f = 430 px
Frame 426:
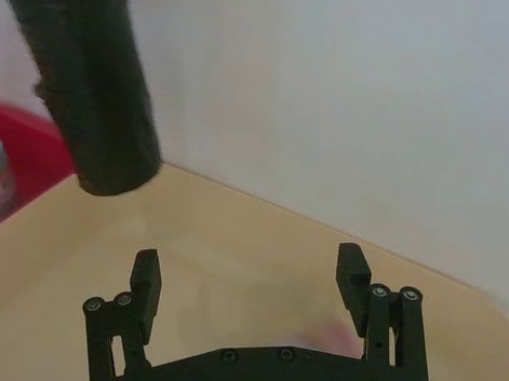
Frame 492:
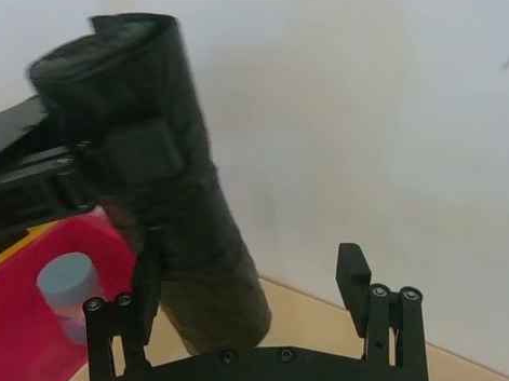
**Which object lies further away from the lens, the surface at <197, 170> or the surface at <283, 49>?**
The surface at <283, 49>, it's more distant.

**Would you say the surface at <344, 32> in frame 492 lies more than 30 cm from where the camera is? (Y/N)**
N

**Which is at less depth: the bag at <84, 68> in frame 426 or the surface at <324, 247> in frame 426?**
I'd say the bag at <84, 68> in frame 426.

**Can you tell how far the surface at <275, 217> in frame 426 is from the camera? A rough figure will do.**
Its depth is about 34 cm.

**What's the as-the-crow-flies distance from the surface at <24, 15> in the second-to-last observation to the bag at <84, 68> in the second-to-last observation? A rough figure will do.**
About 3 cm apart.

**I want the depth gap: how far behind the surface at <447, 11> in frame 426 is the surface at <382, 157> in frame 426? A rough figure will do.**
By about 6 cm.

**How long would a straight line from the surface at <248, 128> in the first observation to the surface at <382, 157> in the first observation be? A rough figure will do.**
About 10 cm.

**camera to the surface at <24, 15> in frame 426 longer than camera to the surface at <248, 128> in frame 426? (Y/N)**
N

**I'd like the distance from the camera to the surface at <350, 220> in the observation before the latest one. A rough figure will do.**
I'd estimate 32 cm.

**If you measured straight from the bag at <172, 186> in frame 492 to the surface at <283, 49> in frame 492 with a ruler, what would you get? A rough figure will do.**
14 cm or so.

